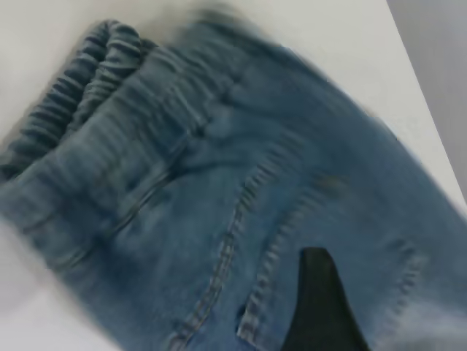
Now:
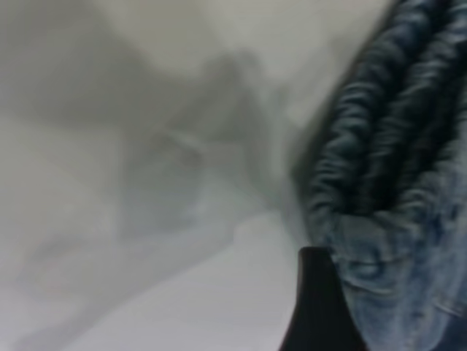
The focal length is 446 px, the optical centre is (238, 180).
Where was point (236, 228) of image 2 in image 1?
out of view
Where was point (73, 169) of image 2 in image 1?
out of view
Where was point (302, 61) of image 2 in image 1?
out of view
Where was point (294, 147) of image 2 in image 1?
[8, 138]
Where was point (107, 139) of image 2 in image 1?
out of view
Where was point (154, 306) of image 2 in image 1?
out of view
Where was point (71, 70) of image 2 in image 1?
out of view
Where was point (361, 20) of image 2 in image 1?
[55, 55]
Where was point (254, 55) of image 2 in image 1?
out of view
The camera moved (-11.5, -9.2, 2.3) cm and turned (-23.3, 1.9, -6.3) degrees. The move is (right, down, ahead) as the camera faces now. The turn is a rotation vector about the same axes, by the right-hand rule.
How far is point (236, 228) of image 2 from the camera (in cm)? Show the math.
Same point in image 1: out of view, so can't triangulate
Depth by eye ≈ 13.8 cm
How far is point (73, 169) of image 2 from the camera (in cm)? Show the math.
Same point in image 1: out of view, so can't triangulate
Depth by eye ≈ 9.2 cm
